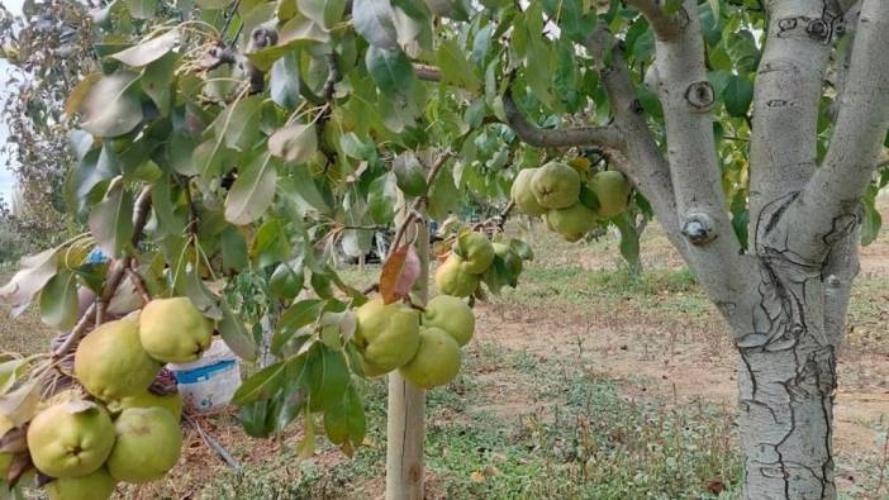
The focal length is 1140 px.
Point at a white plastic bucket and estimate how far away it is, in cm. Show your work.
Pixel: (209, 379)
Endpoints: (185, 406), (233, 352)
Apparent size = sqrt((233 - 185)^2 + (406 - 352)^2) = 72 px
Actual size ≈ 28.0 cm
Distance = focal length * actual size / apparent size = 1140 * 28.0 / 72 = 443.3 cm
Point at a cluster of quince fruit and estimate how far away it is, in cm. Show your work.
Pixel: (413, 339)
Endpoints: (352, 341), (471, 337)
Apparent size = sqrt((471 - 352)^2 + (341 - 337)^2) = 119 px
Actual size ≈ 16.3 cm
Distance = focal length * actual size / apparent size = 1140 * 16.3 / 119 = 156.2 cm
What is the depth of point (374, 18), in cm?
116.4
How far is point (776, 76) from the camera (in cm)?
161.5
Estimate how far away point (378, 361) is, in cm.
150.6
